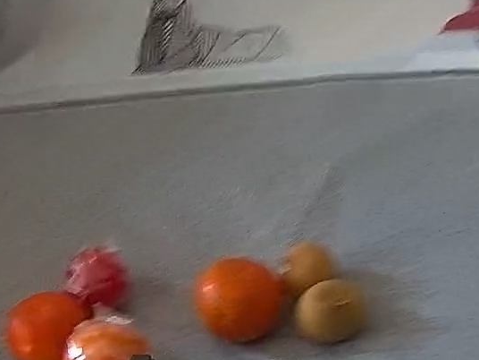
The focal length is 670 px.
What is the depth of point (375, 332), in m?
0.28
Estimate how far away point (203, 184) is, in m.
0.39
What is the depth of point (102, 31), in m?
0.56
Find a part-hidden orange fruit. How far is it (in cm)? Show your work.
Position in the image: (239, 297)
Endpoints: (193, 300), (284, 300)
Span in pixels = 284 - 193 = 91 px
True span ~ 4.0 cm
Depth = focal length * true span / span in pixels = 670 * 4.0 / 91 = 29.5 cm
